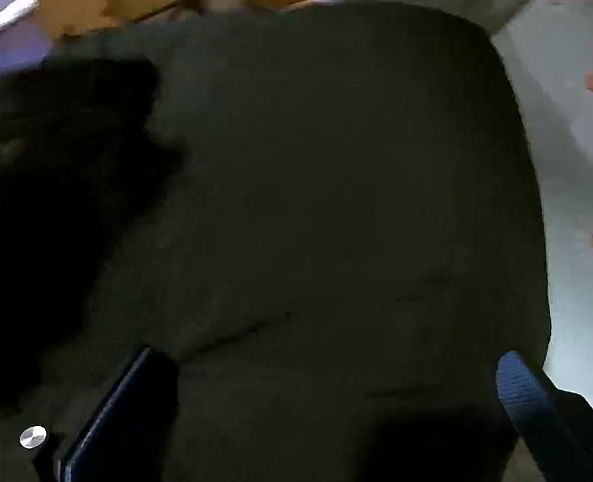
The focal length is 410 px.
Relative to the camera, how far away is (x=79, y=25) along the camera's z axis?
0.405 meters

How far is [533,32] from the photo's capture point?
0.334 metres

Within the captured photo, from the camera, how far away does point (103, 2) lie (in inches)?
15.87

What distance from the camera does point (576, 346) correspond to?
9.22 inches

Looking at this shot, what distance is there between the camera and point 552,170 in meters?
0.307

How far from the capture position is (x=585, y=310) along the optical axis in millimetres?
248

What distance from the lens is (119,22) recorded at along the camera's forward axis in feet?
1.434

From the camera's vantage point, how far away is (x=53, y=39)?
39.8cm

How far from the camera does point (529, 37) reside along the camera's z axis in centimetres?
33.6
